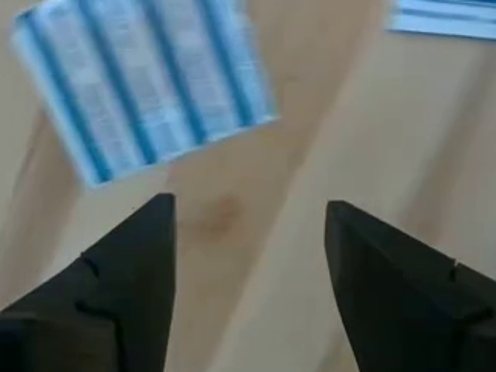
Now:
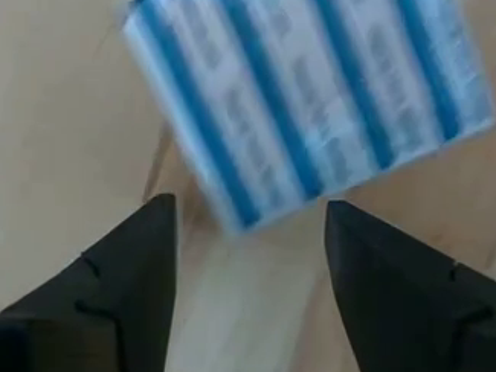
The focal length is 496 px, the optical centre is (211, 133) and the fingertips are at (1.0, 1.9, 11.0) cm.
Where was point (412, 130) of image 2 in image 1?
[219, 120]
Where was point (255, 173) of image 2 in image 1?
[109, 144]
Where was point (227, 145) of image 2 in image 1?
[89, 124]
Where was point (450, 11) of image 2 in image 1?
[246, 41]
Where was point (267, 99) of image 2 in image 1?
[118, 93]
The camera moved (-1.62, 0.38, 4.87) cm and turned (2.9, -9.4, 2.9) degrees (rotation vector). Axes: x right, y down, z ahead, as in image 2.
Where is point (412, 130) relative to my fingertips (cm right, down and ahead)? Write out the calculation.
In image 1: (219, 120)
Lens distortion: small
With the camera's turn undone = (219, 120) rotated by (-2.9, 9.4, -2.9) degrees = (301, 143)
Parallax in x = 301 − 412 = -111 px
Pixels from centre = 301 − 211 = 90 px
Depth = (focal length × move right − pixels from centre × move ahead) / parallax = (496 × (-1.62) − 90 × 4.87) / (-111) = (-803.52 − 438.3) / (-111) = -1241.82 / (-111) = 11.2 cm
Right of the camera = (x − centre x) × depth / focal length = (412 − 211) × 11.2 / 496 = 4.5 cm
Down from the camera = (y − centre y) × depth / focal length = (130 − 133) × 11.2 / 496 = -0.1 cm
Offset = (right, down, depth) − fingertips = (4.5, -0.1, 11.2) − (1.0, 1.9, 11.0) = (3.5, -2.0, 0.2) cm
Between the fingers? maybe
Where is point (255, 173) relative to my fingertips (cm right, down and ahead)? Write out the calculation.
In image 1: (109, 144)
Lens distortion: small
With the camera's turn undone = (109, 144) rotated by (-2.9, 9.4, -2.9) degrees = (193, 172)
Parallax in x = 193 − 255 = -62 px
Pixels from centre = 193 − 211 = -18 px
Depth = (focal length × move right − pixels from centre × move ahead) / parallax = (496 × (-1.62) − (-18) × 4.87) / (-62) = (-803.52 − (-87.66)) / (-62) = -715.86 / (-62) = 11.5 cm
Right of the camera = (x − centre x) × depth / focal length = (255 − 211) × 11.5 / 496 = 1.0 cm
Down from the camera = (y − centre y) × depth / focal length = (173 − 133) × 11.5 / 496 = 0.9 cm
Offset = (right, down, depth) − fingertips = (1.0, 0.9, 11.5) − (1.0, 1.9, 11.0) = (0.0, -1.0, 0.5) cm
Between the fingers? maybe
